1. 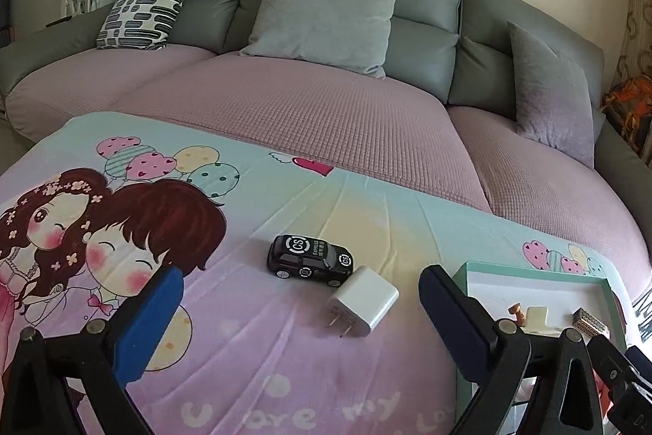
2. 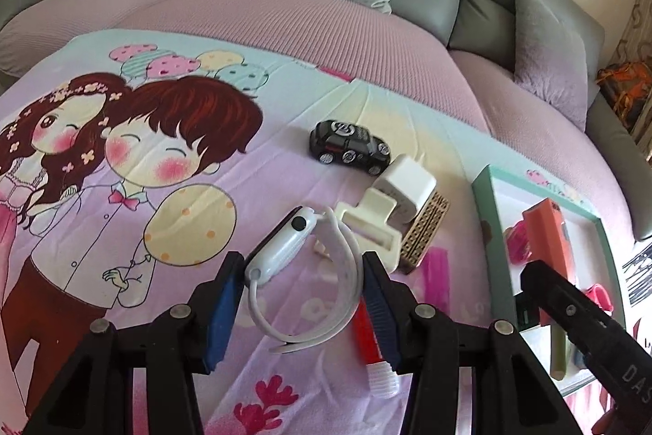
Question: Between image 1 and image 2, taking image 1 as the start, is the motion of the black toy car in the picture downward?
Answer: no

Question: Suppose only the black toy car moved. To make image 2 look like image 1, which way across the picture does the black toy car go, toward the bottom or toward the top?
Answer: toward the bottom

